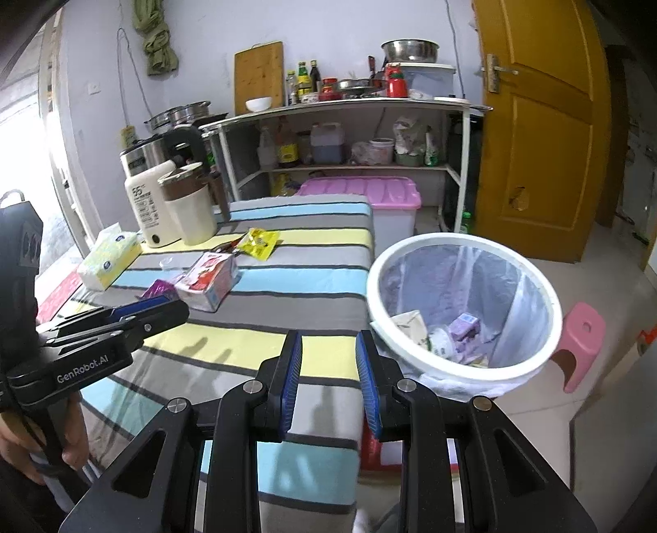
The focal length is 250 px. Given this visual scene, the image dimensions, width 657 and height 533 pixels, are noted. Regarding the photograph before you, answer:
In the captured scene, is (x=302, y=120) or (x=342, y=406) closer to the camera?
(x=342, y=406)

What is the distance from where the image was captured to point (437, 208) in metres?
1.367

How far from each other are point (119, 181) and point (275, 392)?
64.04 inches

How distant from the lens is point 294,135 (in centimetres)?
116.9

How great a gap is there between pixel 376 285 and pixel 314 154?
43.81 inches

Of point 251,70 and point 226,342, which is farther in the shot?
point 251,70

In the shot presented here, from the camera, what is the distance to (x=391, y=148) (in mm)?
1098

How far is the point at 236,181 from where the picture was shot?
1075mm

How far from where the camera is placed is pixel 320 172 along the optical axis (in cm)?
129.4

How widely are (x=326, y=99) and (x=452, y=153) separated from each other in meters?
0.662

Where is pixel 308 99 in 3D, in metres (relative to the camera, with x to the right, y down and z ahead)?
(-0.087, -0.856, 1.005)

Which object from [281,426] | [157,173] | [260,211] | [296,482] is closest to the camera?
[281,426]

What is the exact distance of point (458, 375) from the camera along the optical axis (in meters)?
0.170

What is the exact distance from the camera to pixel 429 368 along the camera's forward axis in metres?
0.186

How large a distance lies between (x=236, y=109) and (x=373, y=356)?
1.545 m

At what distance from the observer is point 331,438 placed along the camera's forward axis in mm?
155

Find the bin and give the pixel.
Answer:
(464, 361)

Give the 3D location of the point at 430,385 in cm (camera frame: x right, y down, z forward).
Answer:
(8.7, 9.1, 18.3)
